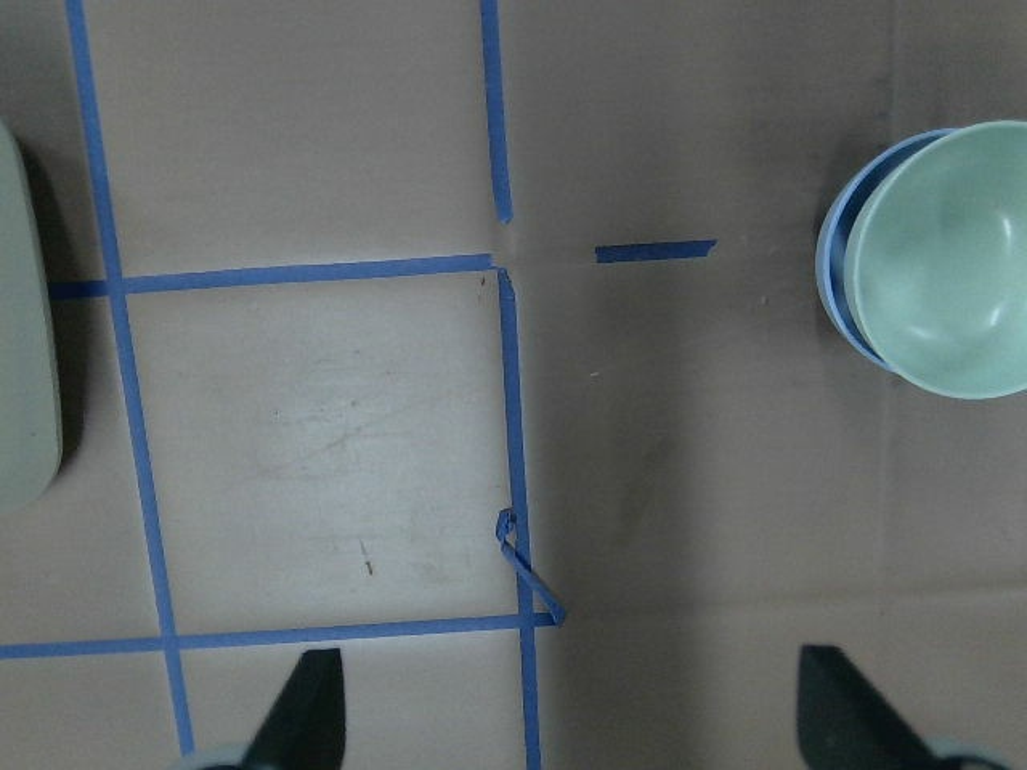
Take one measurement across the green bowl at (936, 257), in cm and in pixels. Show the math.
Physical span ≈ 13.7 cm
Edges: (935, 141), (935, 392)
Apparent span = 392 - 141 = 251 px
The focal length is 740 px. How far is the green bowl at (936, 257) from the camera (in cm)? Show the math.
Distance from the camera = focal length × physical span / apparent span = 740 × 13.7 / 251 = 40.4 cm
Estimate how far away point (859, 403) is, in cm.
47.7
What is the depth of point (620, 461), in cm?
48.0
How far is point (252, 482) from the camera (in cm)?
47.9
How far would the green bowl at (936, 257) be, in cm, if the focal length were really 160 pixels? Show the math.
Distance from the camera = focal length × physical span / apparent span = 160 × 13.7 / 251 = 8.7 cm
